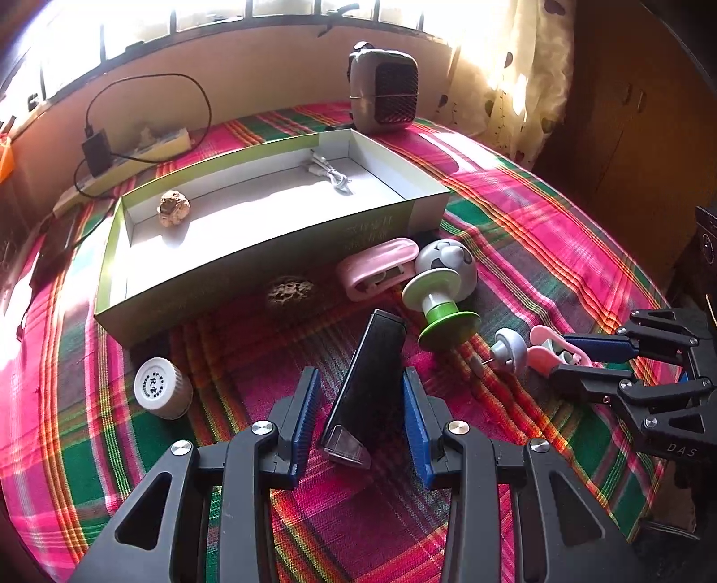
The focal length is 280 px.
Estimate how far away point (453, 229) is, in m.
0.210
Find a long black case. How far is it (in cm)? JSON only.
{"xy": [371, 381], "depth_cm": 10.8}
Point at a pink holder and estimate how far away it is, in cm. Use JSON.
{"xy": [379, 268], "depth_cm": 14.5}
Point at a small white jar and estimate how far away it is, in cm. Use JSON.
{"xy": [161, 393], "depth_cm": 9.6}
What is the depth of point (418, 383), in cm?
10.4
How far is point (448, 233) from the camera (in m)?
0.206
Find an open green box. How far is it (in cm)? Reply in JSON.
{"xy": [251, 268], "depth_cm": 13.9}
